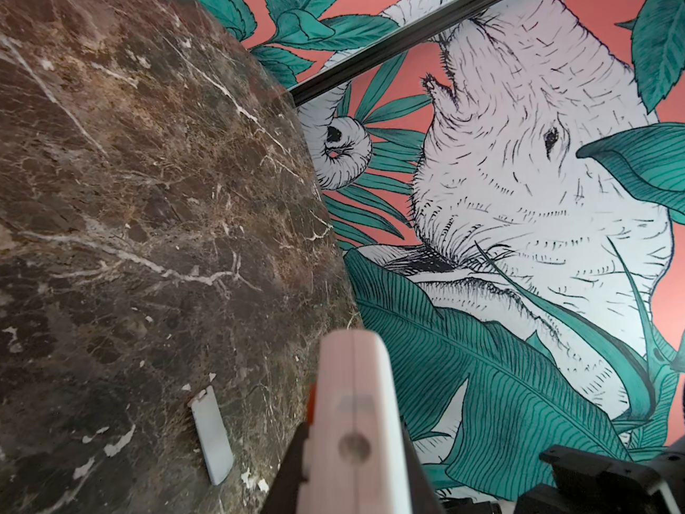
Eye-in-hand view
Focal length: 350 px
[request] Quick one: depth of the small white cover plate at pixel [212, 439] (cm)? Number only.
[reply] 27
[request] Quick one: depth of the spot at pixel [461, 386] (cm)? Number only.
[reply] 75
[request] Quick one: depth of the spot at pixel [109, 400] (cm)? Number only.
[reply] 21
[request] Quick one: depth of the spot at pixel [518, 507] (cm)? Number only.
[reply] 20
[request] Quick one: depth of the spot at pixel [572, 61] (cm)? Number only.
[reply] 68
